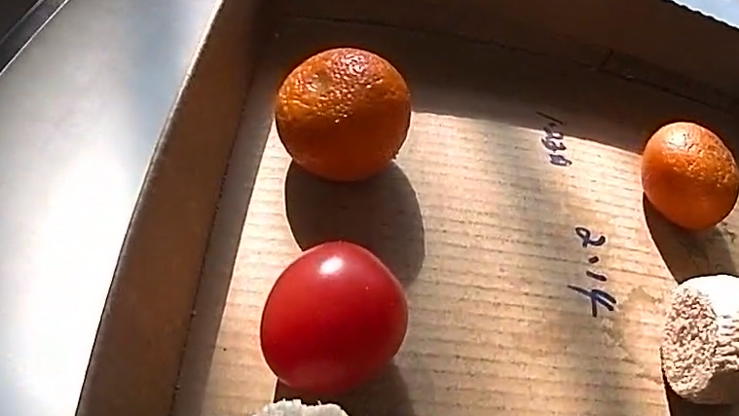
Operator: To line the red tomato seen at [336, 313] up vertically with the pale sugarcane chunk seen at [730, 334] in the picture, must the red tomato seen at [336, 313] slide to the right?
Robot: yes
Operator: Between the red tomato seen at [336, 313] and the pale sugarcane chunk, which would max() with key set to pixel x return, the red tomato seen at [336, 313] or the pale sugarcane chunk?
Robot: the pale sugarcane chunk
